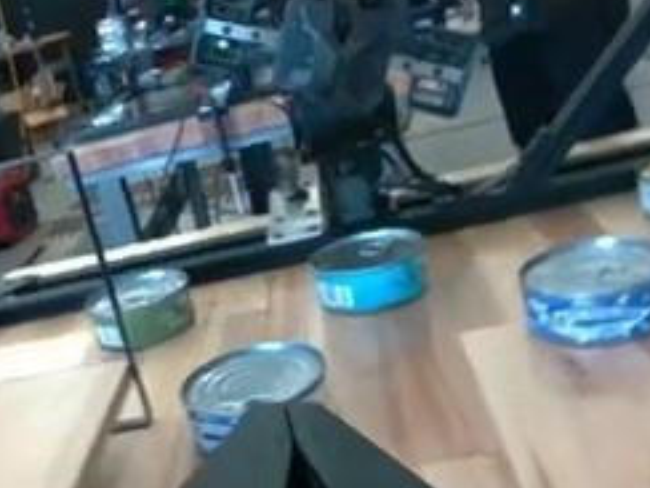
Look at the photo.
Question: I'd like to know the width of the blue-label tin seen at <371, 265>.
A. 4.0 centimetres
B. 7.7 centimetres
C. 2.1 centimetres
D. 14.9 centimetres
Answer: B. 7.7 centimetres

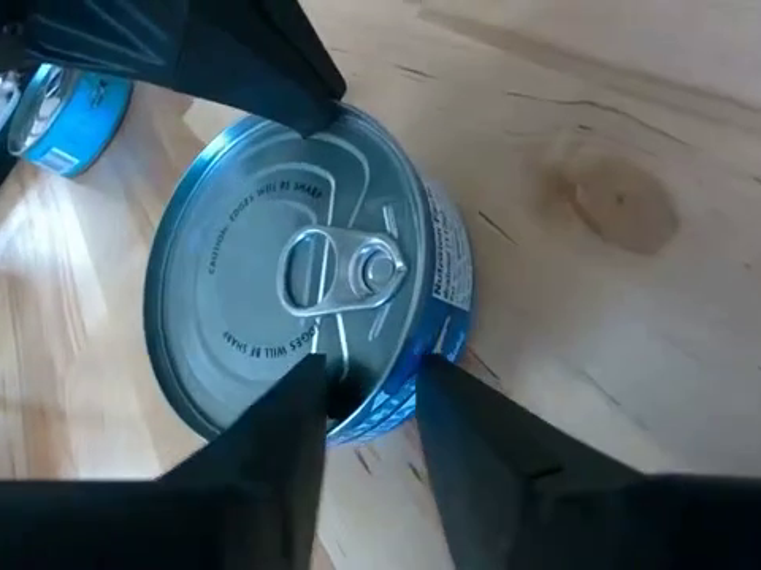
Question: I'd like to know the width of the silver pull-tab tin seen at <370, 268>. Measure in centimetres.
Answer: 1.8 centimetres

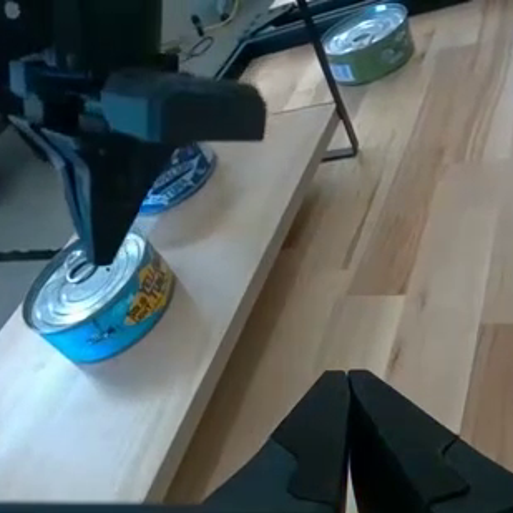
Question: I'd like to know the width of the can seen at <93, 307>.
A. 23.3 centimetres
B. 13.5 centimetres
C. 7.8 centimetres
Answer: C. 7.8 centimetres

